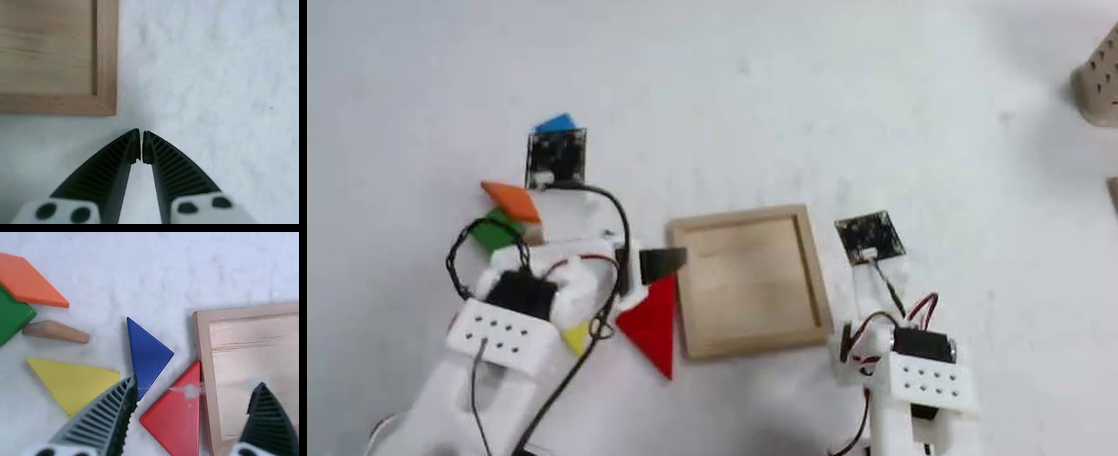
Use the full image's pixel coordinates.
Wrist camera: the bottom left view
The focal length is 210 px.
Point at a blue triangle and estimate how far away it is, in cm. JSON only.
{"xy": [147, 354], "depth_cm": 16.3}
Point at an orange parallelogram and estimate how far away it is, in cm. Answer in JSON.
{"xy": [28, 280], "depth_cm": 15.0}
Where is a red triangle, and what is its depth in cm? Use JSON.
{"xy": [175, 419], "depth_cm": 16.3}
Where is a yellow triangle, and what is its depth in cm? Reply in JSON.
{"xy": [75, 380], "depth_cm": 15.4}
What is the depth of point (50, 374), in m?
0.151
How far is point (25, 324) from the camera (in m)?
0.154
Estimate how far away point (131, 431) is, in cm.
16.4
